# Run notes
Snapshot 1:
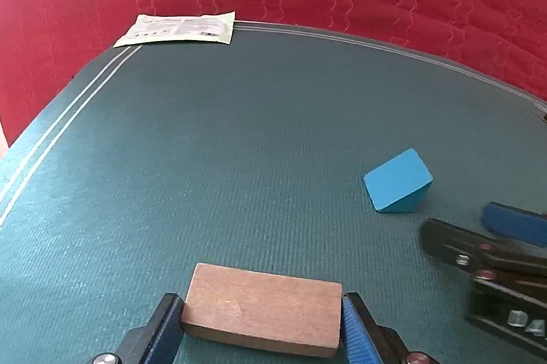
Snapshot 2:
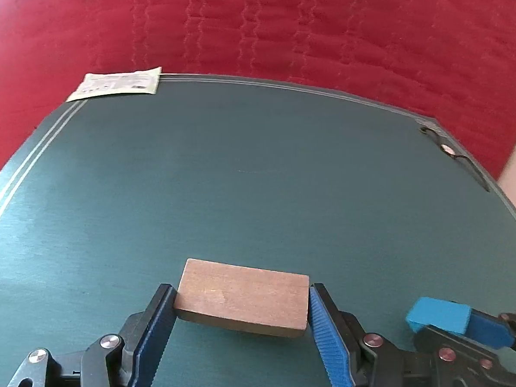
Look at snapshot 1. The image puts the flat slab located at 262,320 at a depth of 4 inches.
